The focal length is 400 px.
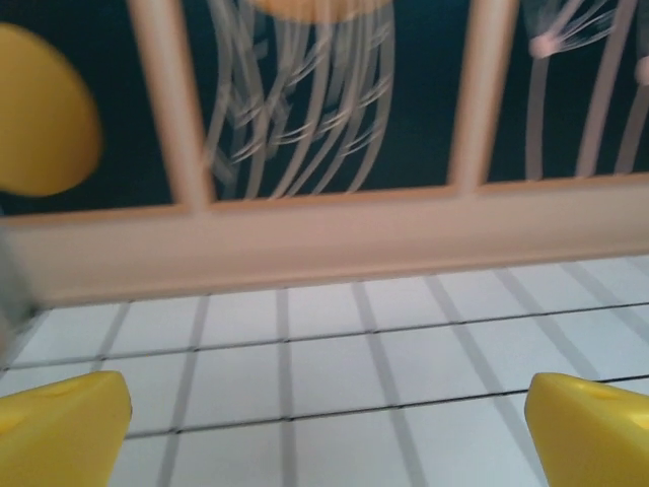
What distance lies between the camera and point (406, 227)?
0.551 m

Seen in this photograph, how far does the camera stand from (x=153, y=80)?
1.405ft

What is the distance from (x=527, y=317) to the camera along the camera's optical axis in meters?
0.473

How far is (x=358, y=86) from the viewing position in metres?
0.452

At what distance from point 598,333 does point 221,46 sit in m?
0.516

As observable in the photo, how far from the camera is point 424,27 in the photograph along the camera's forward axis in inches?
16.86

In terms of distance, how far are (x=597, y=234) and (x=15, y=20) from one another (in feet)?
2.502

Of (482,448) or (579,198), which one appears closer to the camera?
(482,448)

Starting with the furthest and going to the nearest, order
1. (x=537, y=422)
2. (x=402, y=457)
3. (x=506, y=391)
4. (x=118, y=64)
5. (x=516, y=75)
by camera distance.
1. (x=516, y=75)
2. (x=118, y=64)
3. (x=506, y=391)
4. (x=402, y=457)
5. (x=537, y=422)

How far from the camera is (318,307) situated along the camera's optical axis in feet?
1.632

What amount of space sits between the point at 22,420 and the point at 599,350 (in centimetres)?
50.2

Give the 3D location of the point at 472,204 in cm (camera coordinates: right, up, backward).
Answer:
(20.3, 5.6, -54.3)

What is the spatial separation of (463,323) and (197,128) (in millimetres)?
382

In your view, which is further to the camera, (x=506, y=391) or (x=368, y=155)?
(x=368, y=155)

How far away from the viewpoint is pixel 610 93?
1.590 ft

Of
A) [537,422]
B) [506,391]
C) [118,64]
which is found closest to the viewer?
[537,422]

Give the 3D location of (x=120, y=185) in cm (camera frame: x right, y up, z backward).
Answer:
(-24.5, 7.3, -48.3)

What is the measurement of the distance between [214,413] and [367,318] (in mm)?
200

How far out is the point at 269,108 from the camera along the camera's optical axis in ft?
1.491

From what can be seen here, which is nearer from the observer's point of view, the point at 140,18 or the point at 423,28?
the point at 140,18

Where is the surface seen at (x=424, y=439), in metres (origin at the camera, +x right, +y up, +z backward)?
(0.088, -0.167, -0.343)

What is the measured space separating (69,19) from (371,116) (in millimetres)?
326

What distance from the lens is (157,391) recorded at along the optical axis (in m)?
0.395
